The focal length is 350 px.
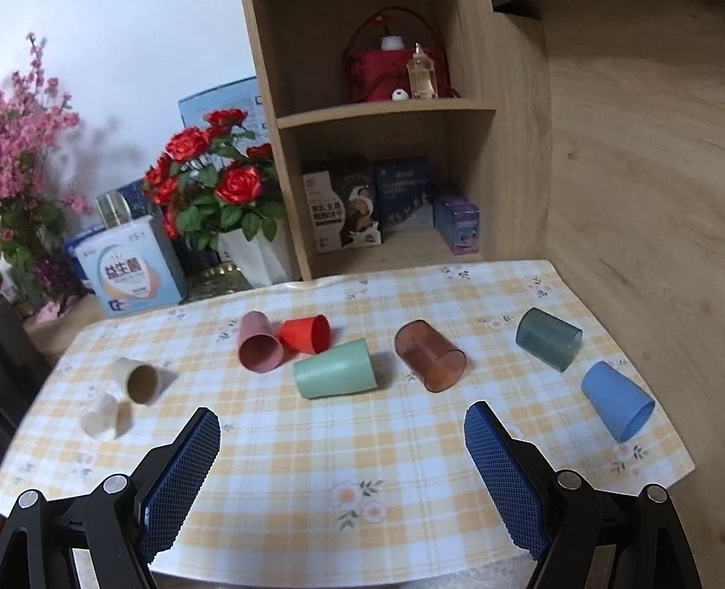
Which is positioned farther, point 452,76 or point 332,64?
point 332,64

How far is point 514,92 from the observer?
0.535 m

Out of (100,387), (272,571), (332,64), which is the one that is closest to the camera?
(272,571)

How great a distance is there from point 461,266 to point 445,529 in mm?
545

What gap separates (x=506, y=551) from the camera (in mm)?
257

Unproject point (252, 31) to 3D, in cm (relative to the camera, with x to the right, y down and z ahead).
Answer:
(-17.7, -45.8, 44.4)

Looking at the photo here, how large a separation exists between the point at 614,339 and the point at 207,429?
63.3 centimetres

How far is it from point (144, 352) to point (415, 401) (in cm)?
55.1

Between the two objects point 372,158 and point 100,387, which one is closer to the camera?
point 100,387

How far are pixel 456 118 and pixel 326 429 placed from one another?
2.507ft

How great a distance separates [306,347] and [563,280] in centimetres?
54.6

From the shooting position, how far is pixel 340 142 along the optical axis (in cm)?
89.8

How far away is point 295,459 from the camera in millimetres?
389

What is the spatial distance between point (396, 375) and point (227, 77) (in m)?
0.884

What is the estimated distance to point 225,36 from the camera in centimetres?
70.3

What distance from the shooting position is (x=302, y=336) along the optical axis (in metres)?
0.520

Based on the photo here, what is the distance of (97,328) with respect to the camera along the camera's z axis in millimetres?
718

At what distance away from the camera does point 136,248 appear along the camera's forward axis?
722mm

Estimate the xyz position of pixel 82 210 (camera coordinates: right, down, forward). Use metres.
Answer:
(-0.844, -0.281, 0.780)

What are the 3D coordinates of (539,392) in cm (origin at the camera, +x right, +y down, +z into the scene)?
(25.2, 13.3, 42.8)

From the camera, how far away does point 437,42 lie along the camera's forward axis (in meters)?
0.701

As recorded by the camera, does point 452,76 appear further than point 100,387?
Yes

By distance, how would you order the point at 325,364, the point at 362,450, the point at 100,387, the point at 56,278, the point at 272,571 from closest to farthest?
the point at 272,571 < the point at 362,450 < the point at 325,364 < the point at 100,387 < the point at 56,278
